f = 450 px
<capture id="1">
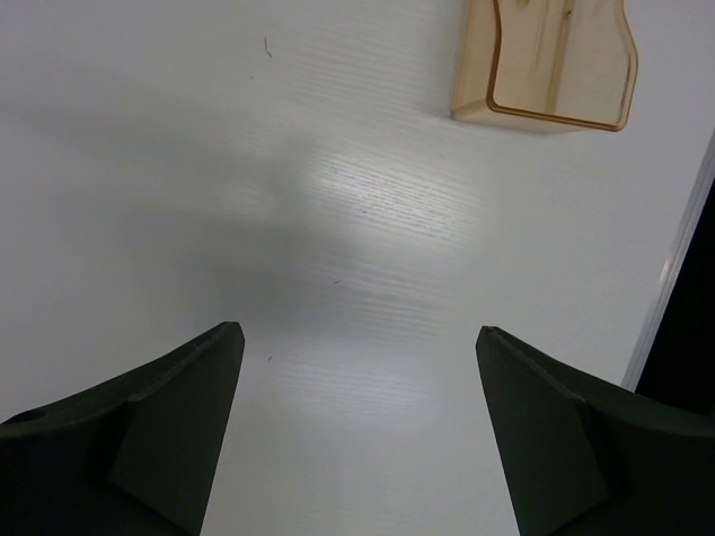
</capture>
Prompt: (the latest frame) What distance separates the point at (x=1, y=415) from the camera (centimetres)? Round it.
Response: 28 centimeters.

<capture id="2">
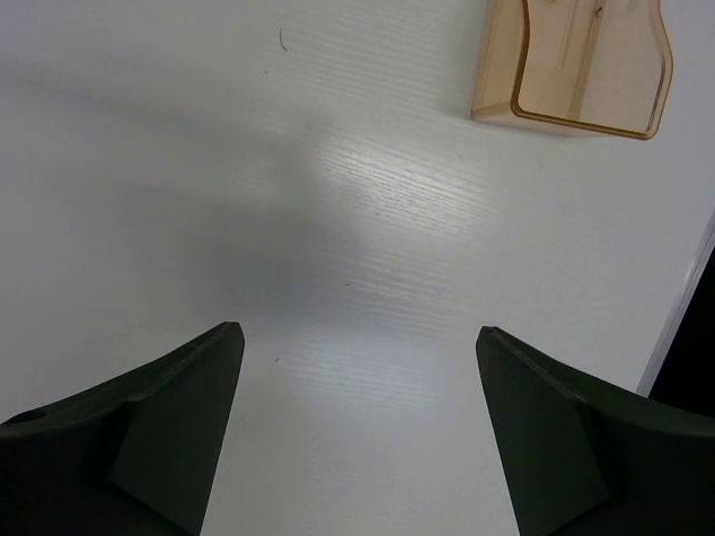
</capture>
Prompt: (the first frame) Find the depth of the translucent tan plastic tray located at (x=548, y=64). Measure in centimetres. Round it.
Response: 28 centimeters.

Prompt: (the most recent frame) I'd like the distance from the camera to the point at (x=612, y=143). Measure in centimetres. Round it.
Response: 28 centimeters.

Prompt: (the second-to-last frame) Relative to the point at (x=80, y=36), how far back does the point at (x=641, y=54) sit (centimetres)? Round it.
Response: 5 centimeters.

